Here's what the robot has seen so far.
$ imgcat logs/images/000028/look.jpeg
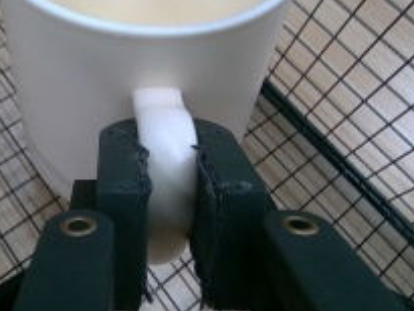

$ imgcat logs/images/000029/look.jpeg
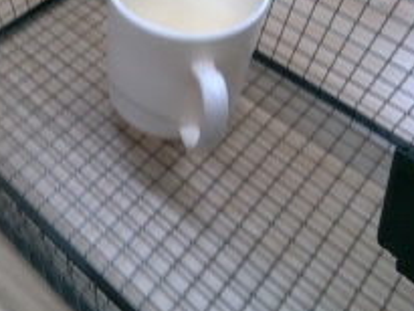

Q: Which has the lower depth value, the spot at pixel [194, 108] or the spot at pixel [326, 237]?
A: spot at pixel [194, 108]
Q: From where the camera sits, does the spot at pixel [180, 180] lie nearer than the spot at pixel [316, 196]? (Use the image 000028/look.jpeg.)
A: Yep
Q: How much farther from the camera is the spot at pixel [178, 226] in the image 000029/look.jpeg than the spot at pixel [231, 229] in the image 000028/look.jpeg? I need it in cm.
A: 17.4
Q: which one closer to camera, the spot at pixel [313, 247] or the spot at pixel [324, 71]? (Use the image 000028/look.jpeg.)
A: spot at pixel [313, 247]
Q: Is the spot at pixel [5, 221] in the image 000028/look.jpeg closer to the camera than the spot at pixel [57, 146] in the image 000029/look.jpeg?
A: Yep
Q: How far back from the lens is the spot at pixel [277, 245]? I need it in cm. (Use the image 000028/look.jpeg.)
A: 7.0
